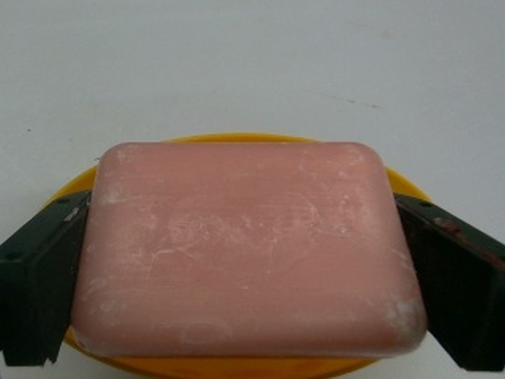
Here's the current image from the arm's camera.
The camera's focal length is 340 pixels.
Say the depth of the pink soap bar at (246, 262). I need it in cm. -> around 7.3 centimeters
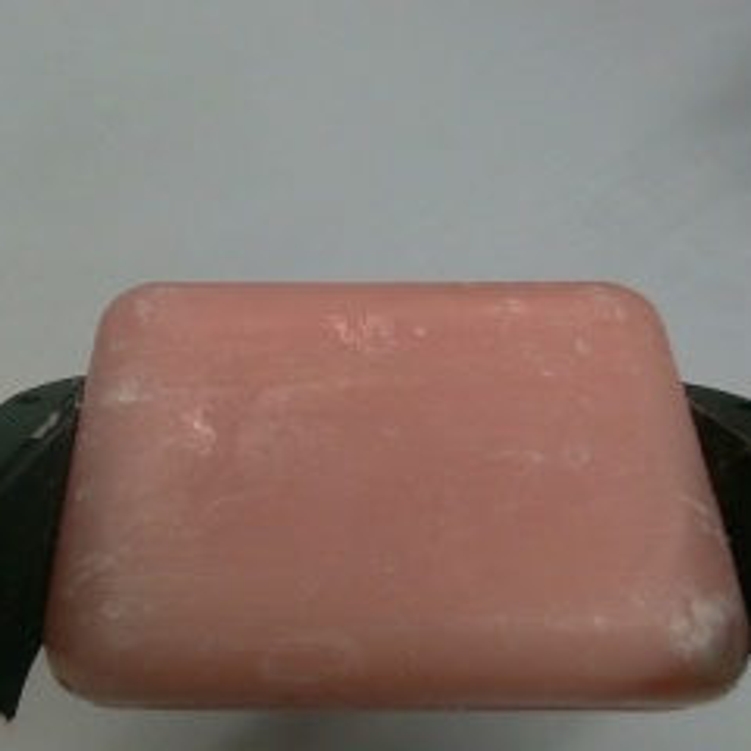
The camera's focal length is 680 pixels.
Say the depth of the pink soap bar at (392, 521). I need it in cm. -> around 7.3 centimeters
